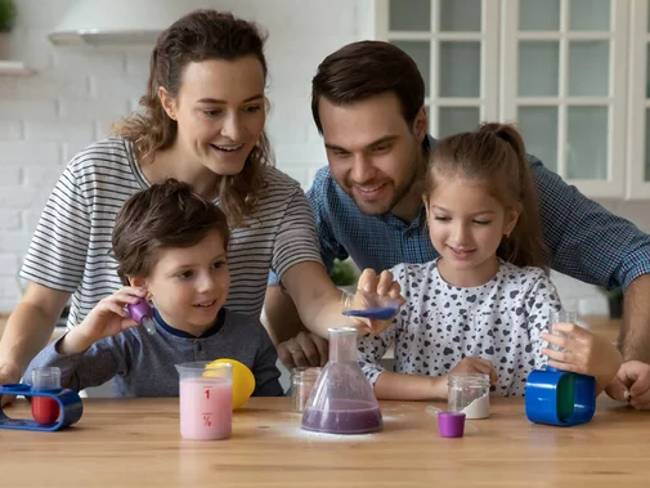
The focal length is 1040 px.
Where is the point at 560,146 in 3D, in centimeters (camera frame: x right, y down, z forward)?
(83, -35, 369)

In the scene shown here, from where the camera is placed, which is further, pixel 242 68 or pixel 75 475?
pixel 242 68

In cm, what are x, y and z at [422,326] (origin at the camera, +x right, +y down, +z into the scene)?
(20, 17, 215)

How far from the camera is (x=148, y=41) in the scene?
3.78 meters

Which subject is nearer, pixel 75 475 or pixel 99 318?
pixel 75 475

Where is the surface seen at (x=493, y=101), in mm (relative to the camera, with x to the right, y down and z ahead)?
(589, -499, 3652)

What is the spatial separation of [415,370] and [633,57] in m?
1.98

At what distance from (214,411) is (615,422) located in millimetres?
678

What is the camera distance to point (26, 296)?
2.16m

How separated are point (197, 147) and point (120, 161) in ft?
0.70

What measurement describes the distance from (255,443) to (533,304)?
767 millimetres

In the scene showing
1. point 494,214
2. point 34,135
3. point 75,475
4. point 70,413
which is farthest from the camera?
point 34,135

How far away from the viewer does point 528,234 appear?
2.26 meters

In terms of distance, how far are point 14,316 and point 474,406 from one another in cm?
93

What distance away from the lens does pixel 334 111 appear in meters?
2.32

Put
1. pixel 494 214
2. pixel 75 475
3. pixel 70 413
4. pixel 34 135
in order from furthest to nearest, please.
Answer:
pixel 34 135, pixel 494 214, pixel 70 413, pixel 75 475

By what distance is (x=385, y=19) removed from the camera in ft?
11.9

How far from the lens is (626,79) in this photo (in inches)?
145

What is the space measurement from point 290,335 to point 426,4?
5.14 feet

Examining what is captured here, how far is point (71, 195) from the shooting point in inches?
86.5

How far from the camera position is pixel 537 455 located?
1504 mm

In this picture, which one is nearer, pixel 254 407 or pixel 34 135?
pixel 254 407

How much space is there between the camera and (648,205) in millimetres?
4075
